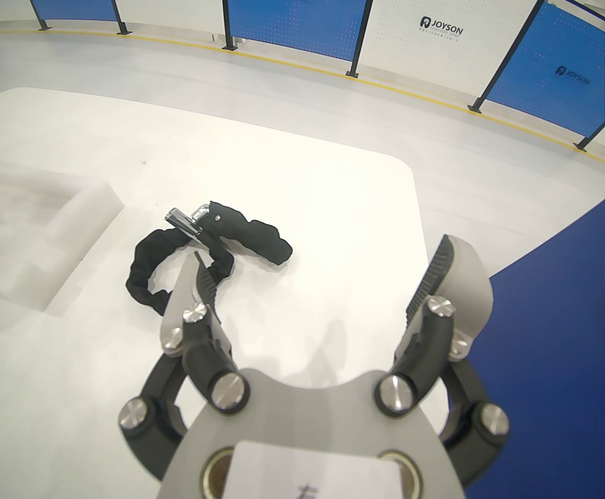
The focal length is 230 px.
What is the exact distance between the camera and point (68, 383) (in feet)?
0.620

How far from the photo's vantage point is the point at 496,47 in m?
2.119

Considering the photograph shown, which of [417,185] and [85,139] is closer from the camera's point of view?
[85,139]

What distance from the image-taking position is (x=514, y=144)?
85.00 inches

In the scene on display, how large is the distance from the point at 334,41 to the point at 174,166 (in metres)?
3.048

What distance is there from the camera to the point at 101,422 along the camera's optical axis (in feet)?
0.585

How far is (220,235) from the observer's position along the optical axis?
26.5 centimetres

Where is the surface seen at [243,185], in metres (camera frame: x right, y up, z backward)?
(-0.099, 0.088, -0.369)

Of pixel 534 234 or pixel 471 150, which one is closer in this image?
pixel 534 234

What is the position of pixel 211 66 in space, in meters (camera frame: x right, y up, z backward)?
(-1.000, 1.877, -2.365)

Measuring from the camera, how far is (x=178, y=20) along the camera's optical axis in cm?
257.2

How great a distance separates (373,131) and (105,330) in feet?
7.004

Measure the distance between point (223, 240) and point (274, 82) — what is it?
2.564 metres

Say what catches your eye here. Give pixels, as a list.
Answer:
- black fabric-sleeved chain lock (256, 235)

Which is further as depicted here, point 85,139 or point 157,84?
point 157,84

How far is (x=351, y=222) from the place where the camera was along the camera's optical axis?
1.161ft

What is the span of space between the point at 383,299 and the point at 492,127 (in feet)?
10.108

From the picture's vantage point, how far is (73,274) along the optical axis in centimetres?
24.7
